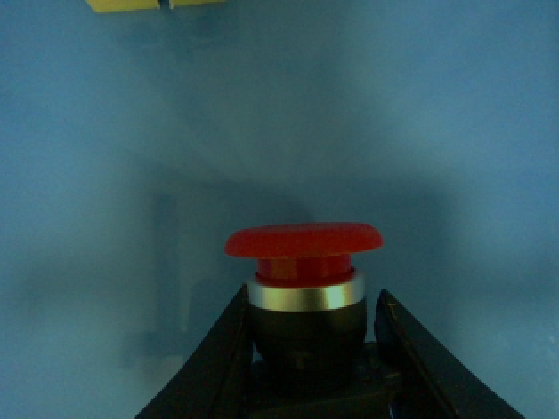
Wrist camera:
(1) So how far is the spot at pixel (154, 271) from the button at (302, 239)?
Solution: 5.7 centimetres
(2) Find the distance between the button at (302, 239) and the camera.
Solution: 7.6 centimetres
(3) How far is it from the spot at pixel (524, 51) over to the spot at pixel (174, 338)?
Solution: 14.8 centimetres
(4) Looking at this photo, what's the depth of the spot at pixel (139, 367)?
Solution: 10.7 centimetres
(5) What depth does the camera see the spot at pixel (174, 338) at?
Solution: 10.8 centimetres
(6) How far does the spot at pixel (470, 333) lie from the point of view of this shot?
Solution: 11.0 centimetres
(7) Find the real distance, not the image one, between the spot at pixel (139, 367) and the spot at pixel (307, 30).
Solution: 12.1 centimetres
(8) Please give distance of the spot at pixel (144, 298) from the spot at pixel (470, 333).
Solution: 10.3 centimetres
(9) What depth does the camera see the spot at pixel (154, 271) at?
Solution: 10.9 centimetres
